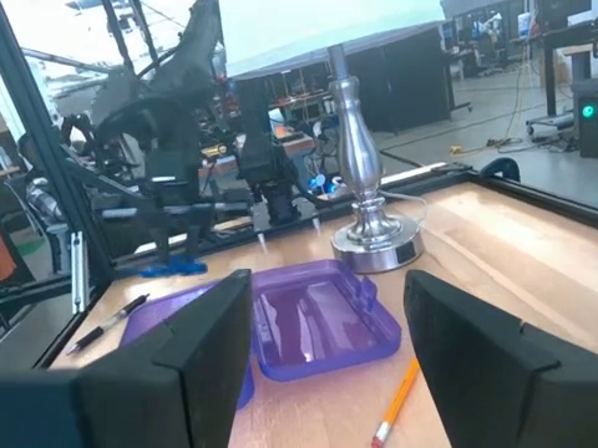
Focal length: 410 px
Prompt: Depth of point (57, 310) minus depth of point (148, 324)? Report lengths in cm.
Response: ~21.4 cm

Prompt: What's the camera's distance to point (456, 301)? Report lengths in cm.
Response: ~8.5 cm

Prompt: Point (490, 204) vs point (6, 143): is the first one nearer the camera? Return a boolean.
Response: true

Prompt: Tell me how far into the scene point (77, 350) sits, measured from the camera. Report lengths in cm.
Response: ~53.8 cm

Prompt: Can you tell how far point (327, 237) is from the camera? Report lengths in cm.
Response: ~69.4 cm

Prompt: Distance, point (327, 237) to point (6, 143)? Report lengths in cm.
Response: ~403.5 cm

